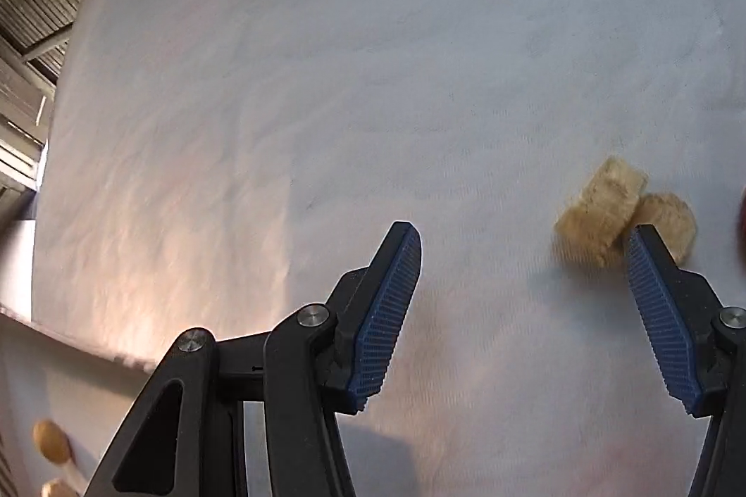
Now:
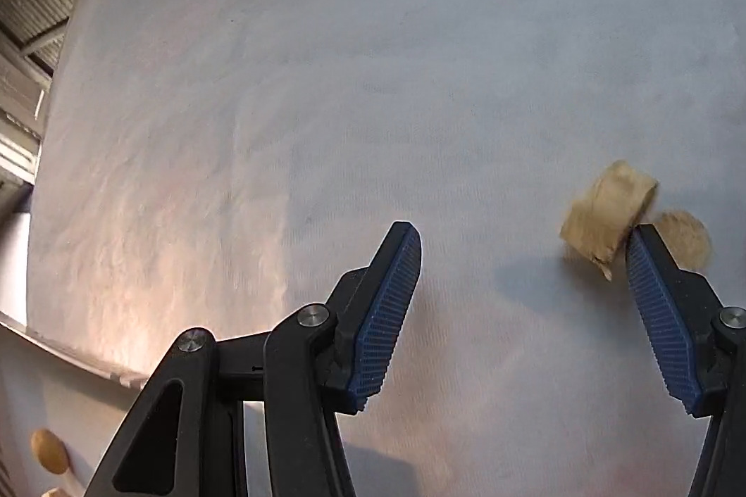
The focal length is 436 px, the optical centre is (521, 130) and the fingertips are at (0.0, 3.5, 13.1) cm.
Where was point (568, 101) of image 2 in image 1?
[561, 92]
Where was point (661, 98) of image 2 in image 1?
[650, 88]
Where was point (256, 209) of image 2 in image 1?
[260, 196]
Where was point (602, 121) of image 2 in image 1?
[592, 110]
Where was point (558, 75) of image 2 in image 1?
[552, 69]
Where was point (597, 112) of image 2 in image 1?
[588, 102]
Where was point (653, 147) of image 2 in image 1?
[642, 133]
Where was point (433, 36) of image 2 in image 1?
[429, 32]
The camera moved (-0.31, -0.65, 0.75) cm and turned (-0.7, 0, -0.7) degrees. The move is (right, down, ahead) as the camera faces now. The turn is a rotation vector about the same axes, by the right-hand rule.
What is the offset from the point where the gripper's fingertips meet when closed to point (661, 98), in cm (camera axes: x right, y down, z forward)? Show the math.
In image 1: (650, 88)
Lens distortion: too large to triangulate
Depth ≈ 16.1 cm
Right of the camera ≈ 5.4 cm
Down from the camera ≈ -1.2 cm
From the fingertips = (right, down, depth) − fingertips = (5.4, -1.2, 16.1) − (0.0, 3.5, 13.1) = (5.4, -4.7, 3.0) cm
Between the fingers? no
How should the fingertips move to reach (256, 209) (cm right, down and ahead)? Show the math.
In image 1: (260, 196)
Lens distortion: too large to triangulate
Depth ≈ 13.8 cm
Right of the camera ≈ -9.8 cm
Down from the camera ≈ 2.9 cm
From the fingertips = (right, down, depth) − fingertips = (-9.8, 2.9, 13.8) − (0.0, 3.5, 13.1) = (-9.8, -0.6, 0.7) cm
Between the fingers? no
